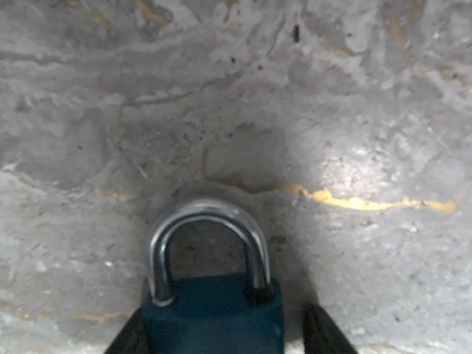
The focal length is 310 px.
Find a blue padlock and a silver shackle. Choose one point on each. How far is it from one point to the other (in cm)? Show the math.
Blue padlock: pixel (212, 318), depth ≈ 8.1 cm
Silver shackle: pixel (212, 209), depth ≈ 7.9 cm
Gap in the image plane ≈ 2.7 cm
Depth gap = 8.1 - 7.9 = 0.2 cm
Straight-line distance = √(gap in the image plane² + depth gap²) = √(2.7² + 0.2²) = 2.7 cm
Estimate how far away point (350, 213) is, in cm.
8.4
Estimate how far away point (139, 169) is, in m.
0.080
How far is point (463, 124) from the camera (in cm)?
7.5
